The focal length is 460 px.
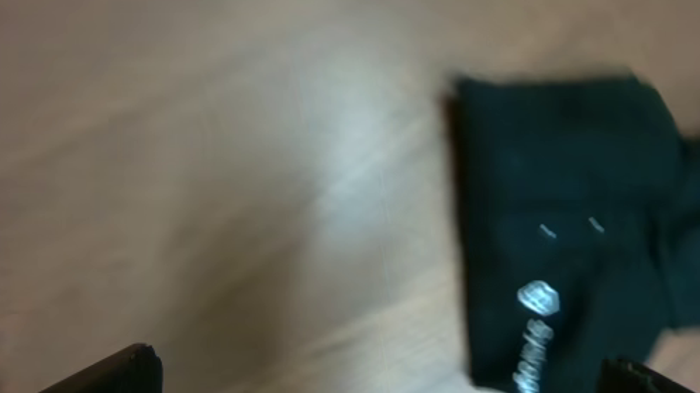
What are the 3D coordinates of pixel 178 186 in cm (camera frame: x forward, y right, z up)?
(33.5, -12.2, 0.7)

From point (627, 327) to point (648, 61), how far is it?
21.7 centimetres

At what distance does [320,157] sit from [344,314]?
0.391 ft

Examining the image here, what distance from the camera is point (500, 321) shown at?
1.068ft

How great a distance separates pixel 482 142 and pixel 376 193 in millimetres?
86

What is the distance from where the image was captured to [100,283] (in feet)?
1.082

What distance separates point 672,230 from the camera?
323 millimetres

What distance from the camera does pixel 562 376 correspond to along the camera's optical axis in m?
0.304

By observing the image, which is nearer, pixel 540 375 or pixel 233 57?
pixel 540 375

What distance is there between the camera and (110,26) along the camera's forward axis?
33.2 cm

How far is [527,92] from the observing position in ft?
1.057

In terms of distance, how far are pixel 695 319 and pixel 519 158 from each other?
0.652ft

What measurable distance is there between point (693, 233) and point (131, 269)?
1.337 ft

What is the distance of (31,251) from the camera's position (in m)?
0.327

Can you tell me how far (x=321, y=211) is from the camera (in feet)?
1.122

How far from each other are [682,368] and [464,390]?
193mm

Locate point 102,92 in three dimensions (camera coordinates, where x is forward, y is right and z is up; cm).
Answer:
(33.1, -17.2, 7.3)

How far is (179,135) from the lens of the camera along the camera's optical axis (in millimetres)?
335

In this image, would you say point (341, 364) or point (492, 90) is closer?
point (492, 90)

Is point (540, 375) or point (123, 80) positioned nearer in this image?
point (540, 375)

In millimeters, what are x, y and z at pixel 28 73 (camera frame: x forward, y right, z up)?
(328, -219, 84)
